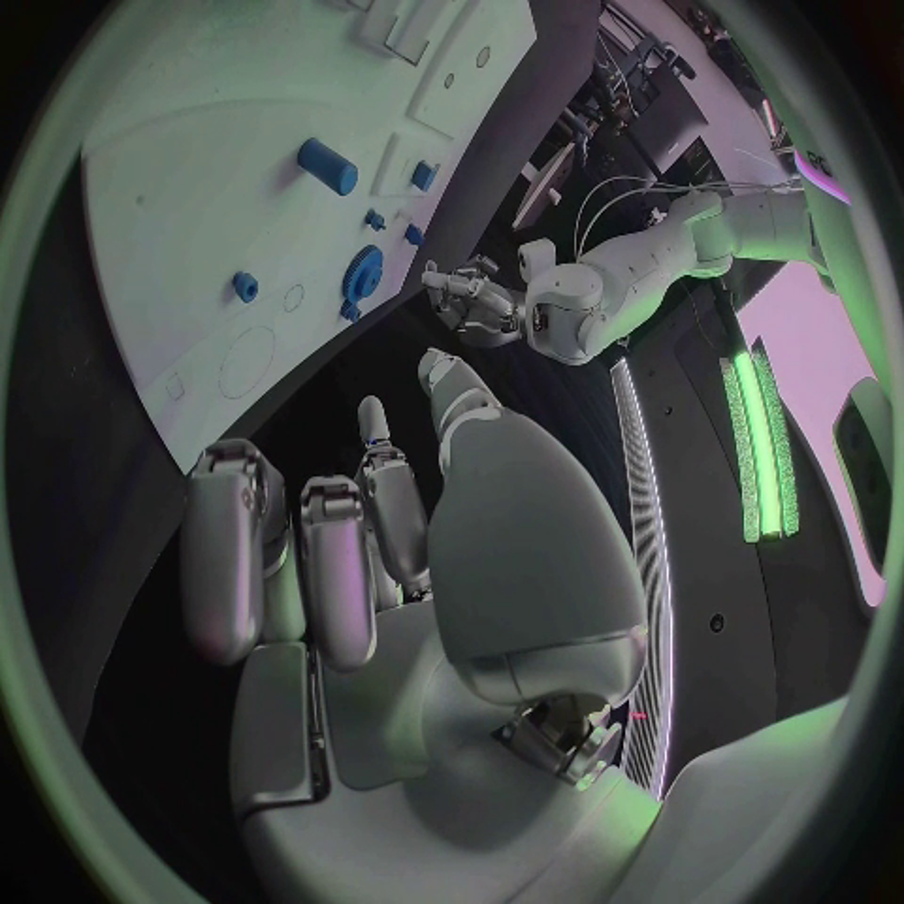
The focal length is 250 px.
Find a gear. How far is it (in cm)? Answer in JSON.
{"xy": [362, 275], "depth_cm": 24.9}
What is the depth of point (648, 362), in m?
2.059
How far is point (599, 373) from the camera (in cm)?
221.0
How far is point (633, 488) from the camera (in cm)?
147.2
